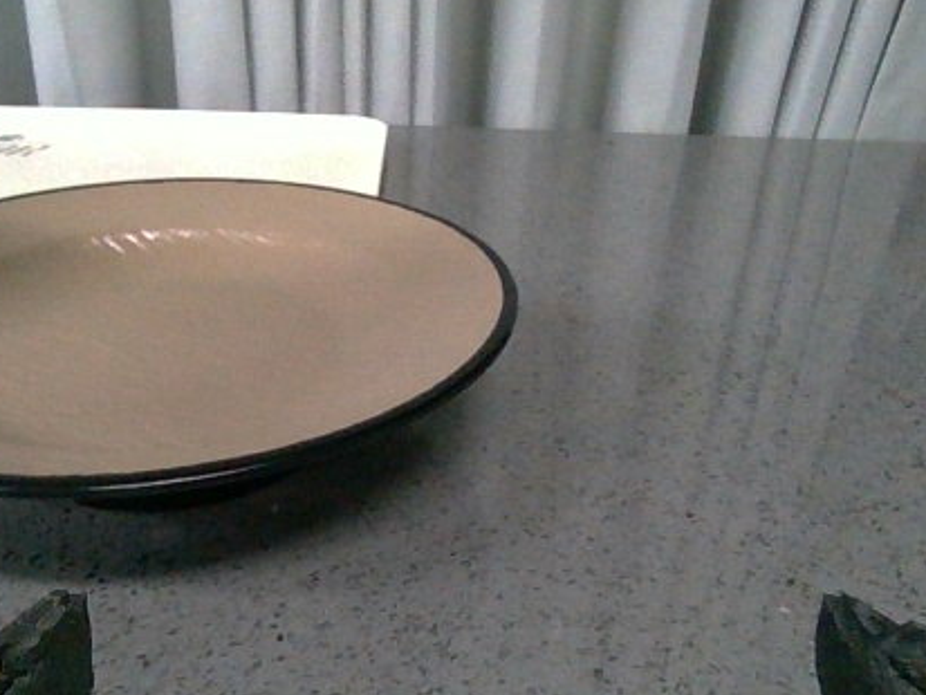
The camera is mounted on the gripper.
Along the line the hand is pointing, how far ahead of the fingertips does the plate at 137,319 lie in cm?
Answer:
~22 centimetres.
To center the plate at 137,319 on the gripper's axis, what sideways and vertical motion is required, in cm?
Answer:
9 centimetres left; 6 centimetres down.
